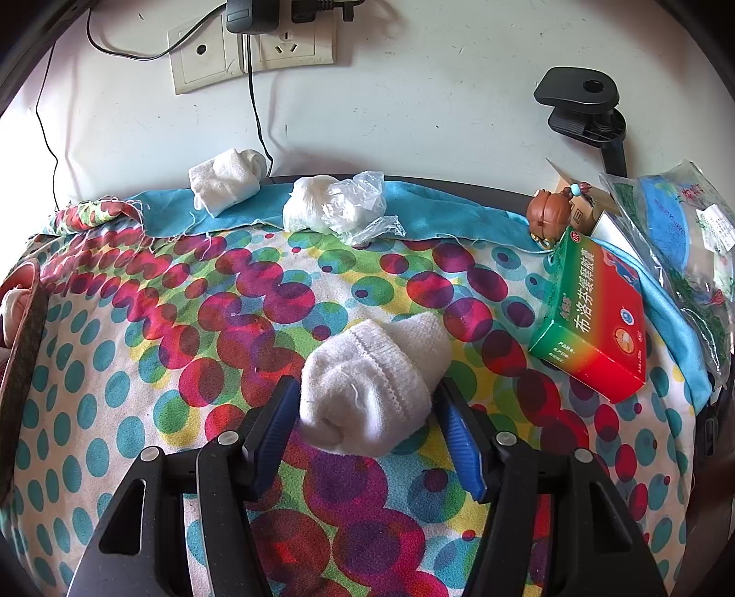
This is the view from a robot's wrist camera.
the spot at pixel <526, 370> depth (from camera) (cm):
12.7
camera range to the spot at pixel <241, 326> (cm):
14.4
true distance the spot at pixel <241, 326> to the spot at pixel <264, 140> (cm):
20.4
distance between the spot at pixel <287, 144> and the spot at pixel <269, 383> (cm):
23.3
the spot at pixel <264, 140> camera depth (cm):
23.4
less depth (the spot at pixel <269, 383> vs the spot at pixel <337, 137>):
spot at pixel <269, 383>
